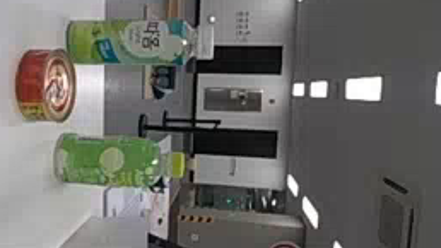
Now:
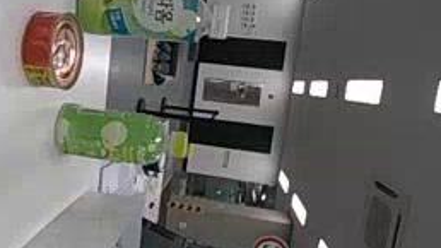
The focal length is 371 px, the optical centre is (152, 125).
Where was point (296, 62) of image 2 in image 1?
[294, 64]
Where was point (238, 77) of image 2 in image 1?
[237, 85]
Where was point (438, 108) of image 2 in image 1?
[438, 100]
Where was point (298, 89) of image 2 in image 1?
[298, 92]
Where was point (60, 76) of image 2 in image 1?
[55, 109]
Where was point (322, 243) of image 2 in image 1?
[337, 245]
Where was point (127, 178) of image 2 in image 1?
[131, 198]
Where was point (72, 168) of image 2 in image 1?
[73, 196]
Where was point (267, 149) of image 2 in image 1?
[273, 154]
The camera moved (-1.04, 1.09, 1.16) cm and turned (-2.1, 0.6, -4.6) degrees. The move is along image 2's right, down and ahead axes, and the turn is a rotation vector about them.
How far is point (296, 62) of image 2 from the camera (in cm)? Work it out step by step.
In image 1: (294, 64)
Lens distortion: small
Without the rotation = (294, 64) rotated by (2.1, -0.6, 4.6) degrees = (295, 62)
Disparity in x = 295 - 296 = -1 px, too small to triangulate
Depth ~ 883.3 cm
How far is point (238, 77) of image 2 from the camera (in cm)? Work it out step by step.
In image 1: (237, 85)
Lens distortion: small
Without the rotation = (237, 85) rotated by (2.1, -0.6, 4.6) degrees = (237, 78)
Disparity in x = 237 - 238 = -1 px, too small to triangulate
Depth ~ 920.9 cm
